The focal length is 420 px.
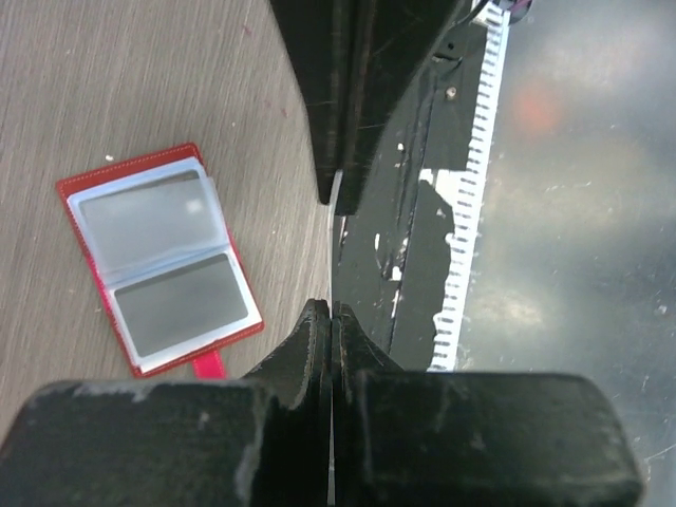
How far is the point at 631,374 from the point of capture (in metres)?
0.446

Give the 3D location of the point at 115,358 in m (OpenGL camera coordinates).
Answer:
(-0.167, -0.077, -0.307)

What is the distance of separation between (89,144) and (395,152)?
24.6 centimetres

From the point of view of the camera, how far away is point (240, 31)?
13.24 inches

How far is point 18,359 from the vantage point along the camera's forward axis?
290 millimetres

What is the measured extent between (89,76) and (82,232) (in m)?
0.117

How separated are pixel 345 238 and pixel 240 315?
0.109 m

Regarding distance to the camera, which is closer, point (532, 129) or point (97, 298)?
point (97, 298)

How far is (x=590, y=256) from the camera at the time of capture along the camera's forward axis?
431 mm

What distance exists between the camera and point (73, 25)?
0.992 ft

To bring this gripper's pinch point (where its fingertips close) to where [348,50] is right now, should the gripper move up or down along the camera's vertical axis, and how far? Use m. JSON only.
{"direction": "up", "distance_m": 0.061}

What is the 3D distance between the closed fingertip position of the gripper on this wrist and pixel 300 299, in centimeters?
20.1

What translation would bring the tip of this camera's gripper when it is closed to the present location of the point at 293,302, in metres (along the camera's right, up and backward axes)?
(-0.035, -0.021, -0.196)

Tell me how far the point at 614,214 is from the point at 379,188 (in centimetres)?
26.9

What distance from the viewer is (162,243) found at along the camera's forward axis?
0.310 meters

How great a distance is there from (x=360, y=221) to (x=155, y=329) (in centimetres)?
18.6

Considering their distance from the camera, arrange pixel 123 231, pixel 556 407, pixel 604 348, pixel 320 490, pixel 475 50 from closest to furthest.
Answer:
pixel 556 407 → pixel 320 490 → pixel 123 231 → pixel 475 50 → pixel 604 348

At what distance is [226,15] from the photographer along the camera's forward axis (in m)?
0.334

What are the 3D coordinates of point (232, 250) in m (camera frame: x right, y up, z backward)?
(-0.084, 0.004, -0.328)

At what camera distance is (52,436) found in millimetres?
31

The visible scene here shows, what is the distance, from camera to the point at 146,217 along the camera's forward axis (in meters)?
0.307

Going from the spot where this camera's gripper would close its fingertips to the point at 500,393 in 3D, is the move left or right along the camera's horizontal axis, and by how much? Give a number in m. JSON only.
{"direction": "right", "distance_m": 0.016}

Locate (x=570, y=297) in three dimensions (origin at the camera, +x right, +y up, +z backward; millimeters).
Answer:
(238, -43, -424)

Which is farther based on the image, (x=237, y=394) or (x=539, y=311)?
(x=539, y=311)

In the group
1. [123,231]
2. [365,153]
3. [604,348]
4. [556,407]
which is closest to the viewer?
[556,407]

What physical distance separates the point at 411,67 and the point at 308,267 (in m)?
0.273
